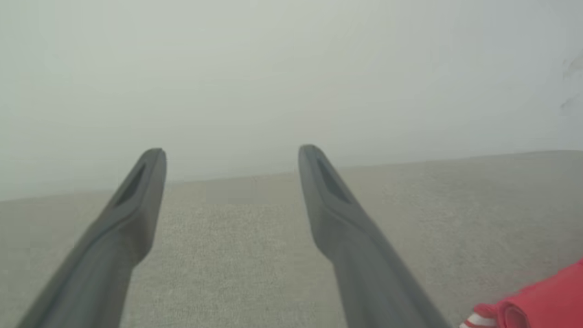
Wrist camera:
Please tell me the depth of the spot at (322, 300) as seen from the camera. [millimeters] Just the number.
289
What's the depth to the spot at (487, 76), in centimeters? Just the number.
69.4
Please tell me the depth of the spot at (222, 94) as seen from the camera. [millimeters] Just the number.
560
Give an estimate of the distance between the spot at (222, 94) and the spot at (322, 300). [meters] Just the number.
0.383
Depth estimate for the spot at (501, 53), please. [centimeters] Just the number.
67.6
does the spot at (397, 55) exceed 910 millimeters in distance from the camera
No
